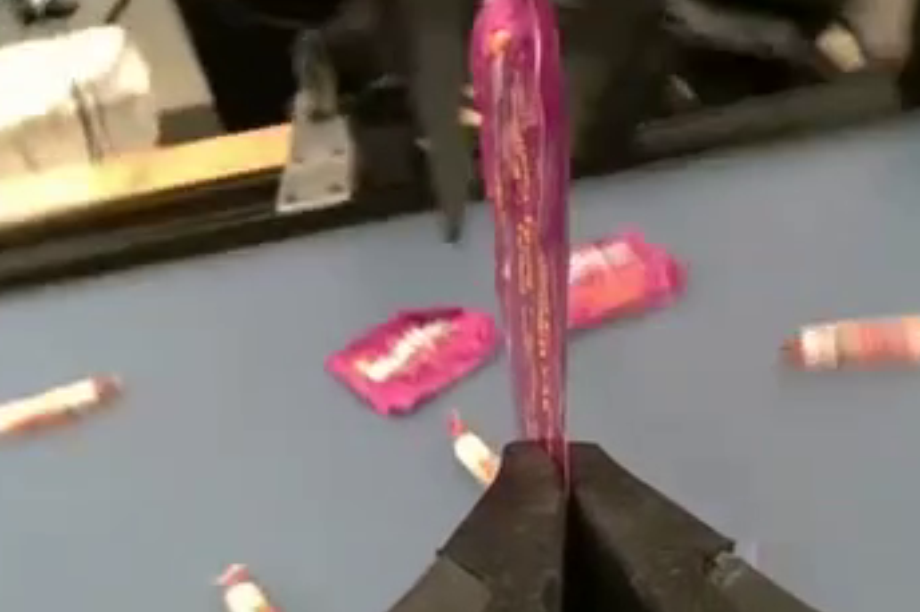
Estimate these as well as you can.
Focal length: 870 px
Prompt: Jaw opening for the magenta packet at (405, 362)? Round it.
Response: 0.08 meters

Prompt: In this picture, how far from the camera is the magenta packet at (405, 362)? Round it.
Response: 0.47 meters

